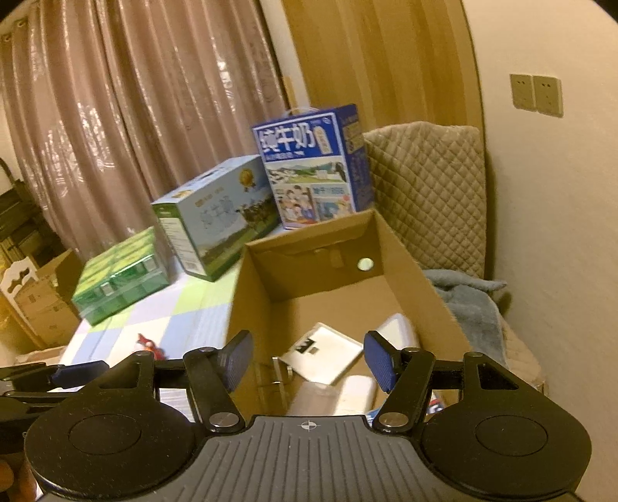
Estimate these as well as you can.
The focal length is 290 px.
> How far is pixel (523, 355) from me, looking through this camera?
22.8in
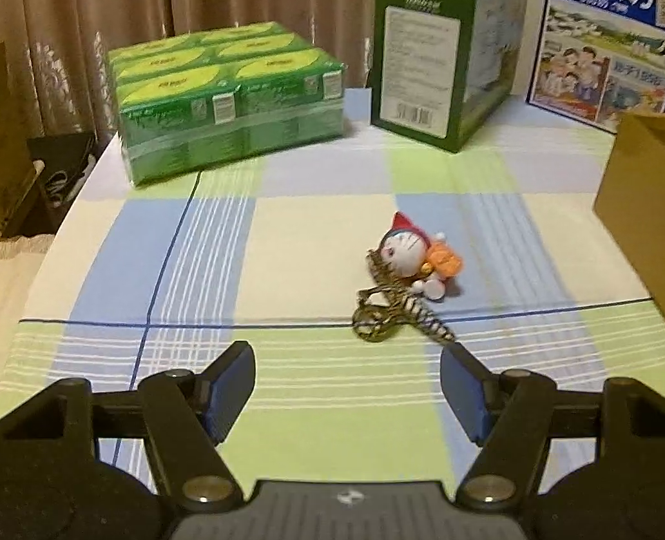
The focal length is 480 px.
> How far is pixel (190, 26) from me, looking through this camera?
49.5in
